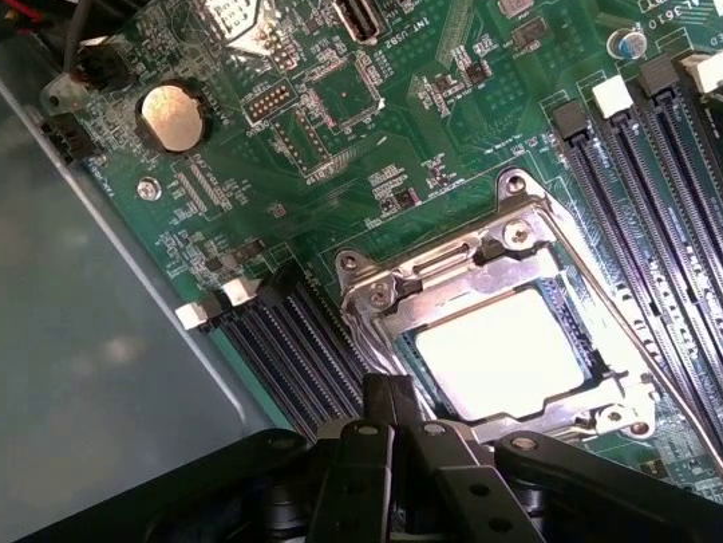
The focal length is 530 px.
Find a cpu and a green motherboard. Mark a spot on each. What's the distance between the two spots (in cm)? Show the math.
Cpu: at (504, 349), depth ≈ 16.3 cm
Green motherboard: at (378, 87), depth ≈ 14.9 cm
Gap in the image plane ≈ 8.7 cm
Depth gap = 16.3 − 14.9 = 1.4 cm
Distance = √(gap in the image plane² + depth gap²) = √(8.7² + 1.4²) = 8.8 cm
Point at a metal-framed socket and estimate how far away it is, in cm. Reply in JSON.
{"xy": [509, 303], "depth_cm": 15.7}
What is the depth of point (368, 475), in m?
0.09
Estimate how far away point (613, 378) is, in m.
0.16
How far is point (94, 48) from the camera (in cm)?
15.1
